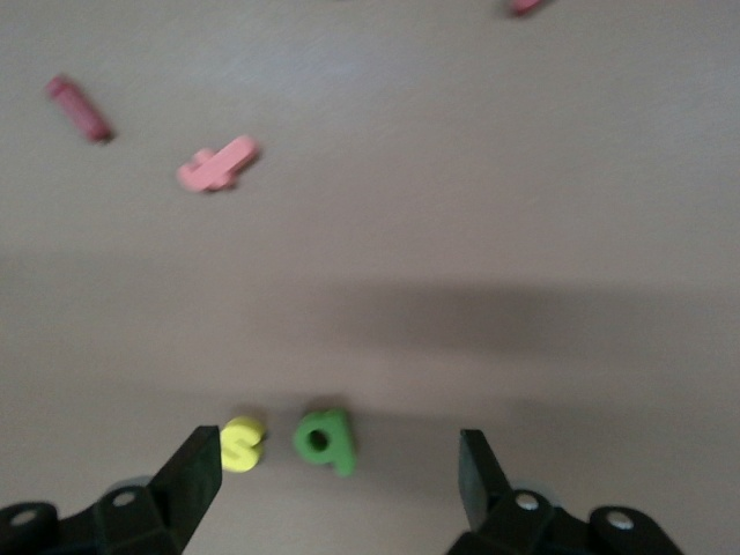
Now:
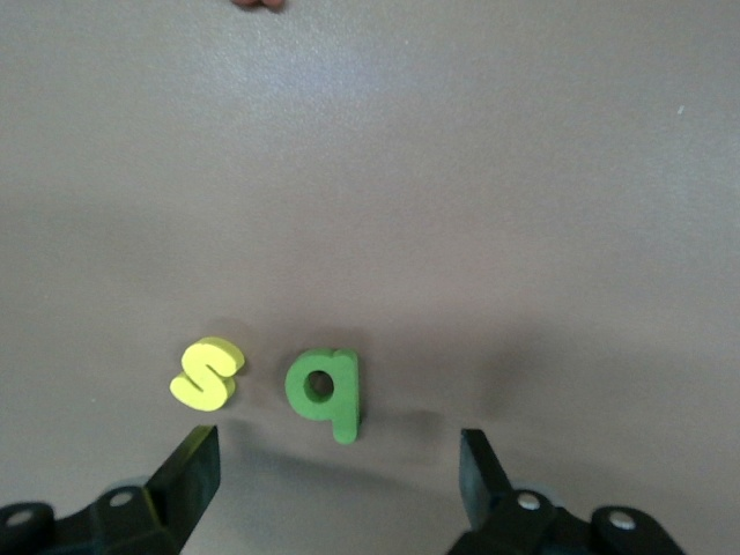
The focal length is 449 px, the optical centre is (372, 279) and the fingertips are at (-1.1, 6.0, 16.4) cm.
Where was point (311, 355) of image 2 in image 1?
[309, 420]
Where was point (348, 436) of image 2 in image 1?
[346, 470]
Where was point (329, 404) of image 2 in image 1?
[328, 450]
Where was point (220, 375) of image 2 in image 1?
[248, 445]
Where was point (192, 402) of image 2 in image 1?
[232, 466]
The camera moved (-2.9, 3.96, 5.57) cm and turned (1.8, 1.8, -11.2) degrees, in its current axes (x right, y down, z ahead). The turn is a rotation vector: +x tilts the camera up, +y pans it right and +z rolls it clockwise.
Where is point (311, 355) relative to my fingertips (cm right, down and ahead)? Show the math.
Same point in image 1: (309, 420)
Lens distortion: small
Without the rotation = (309, 420) rotated by (-1.8, -1.8, 11.2) degrees = (266, 420)
Shift in y = 420 - 355 = 65 px
Pixels from centre = 420 - 279 = 141 px
Depth = (focal length · move down - pixels from centre · move ahead) / shift = (449 · 3.96 - 141 · 5.57) / 65 = (1778.04 - 785.37) / 65 = 992.67 / 65 = 15.3 cm
Right of the camera = (x - centre x) · depth / focal length = (311 - 372) · 15.3 / 449 = -2.1 cm
Down from the camera = (y - centre y) · depth / focal length = (355 - 279) · 15.3 / 449 = 2.6 cm
Offset = (right, down, depth) - fingertips = (-2.1, 2.6, 15.3) - (-1.1, 6.0, 16.4) = (-1.0, -3.4, -1.1) cm
Between the fingers? no
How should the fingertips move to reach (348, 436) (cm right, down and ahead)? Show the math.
Same point in image 1: (346, 470)
Lens distortion: small
Without the rotation = (346, 470) rotated by (-1.8, -1.8, 11.2) degrees = (293, 477)
Shift in x = 293 - 348 = -55 px
Pixels from centre = 293 - 372 = -79 px
Depth = (focal length · move right - pixels from centre · move ahead) / shift = (449 · (-2.9) - (-79) · 5.57) / (-55) = (-1302.1 - (-440.03)) / (-55) = -862.07 / (-55) = 15.7 cm
Right of the camera = (x - centre x) · depth / focal length = (348 - 372) · 15.7 / 449 = -0.8 cm
Down from the camera = (y - centre y) · depth / focal length = (436 - 279) · 15.7 / 449 = 5.5 cm
Offset = (right, down, depth) - fingertips = (-0.8, 5.5, 15.7) - (-1.1, 6.0, 16.4) = (0.3, -0.5, -0.7) cm
Between the fingers? yes
